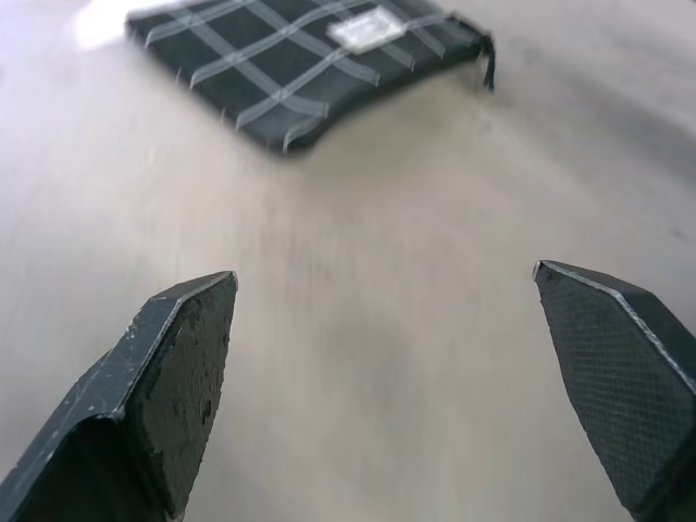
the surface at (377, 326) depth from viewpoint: 15.2 centimetres
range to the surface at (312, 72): 22.4 centimetres
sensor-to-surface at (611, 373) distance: 7.1 centimetres
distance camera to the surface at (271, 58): 22.7 centimetres
